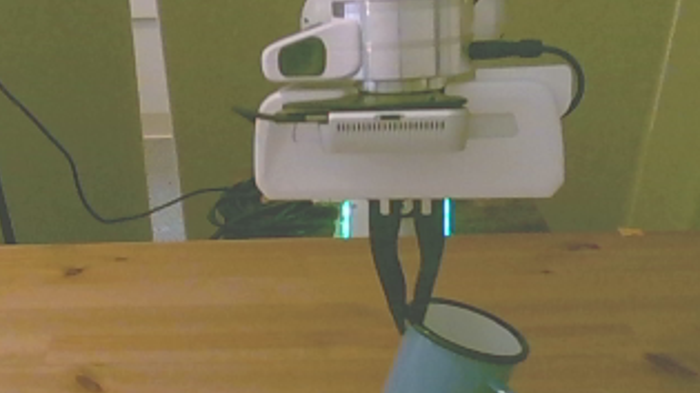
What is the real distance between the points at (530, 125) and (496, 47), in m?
0.052
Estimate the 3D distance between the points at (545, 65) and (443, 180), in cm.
9.1
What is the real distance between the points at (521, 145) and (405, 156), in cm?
7.1
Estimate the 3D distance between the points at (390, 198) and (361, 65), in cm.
9.5
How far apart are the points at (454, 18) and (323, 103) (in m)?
0.093
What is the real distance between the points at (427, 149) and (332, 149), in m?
0.062
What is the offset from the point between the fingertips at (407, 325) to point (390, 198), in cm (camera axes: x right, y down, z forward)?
-1.8, -8.5, -4.1
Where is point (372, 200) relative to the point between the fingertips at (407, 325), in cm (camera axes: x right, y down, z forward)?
-3.0, -8.4, -3.7
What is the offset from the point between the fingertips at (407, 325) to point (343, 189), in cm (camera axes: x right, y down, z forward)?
-4.9, -9.1, -4.2
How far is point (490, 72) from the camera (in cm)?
54.2
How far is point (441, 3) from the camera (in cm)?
50.6
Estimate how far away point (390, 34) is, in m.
0.511
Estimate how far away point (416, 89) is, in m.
0.534
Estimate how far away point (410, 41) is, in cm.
51.1
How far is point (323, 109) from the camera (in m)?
0.561
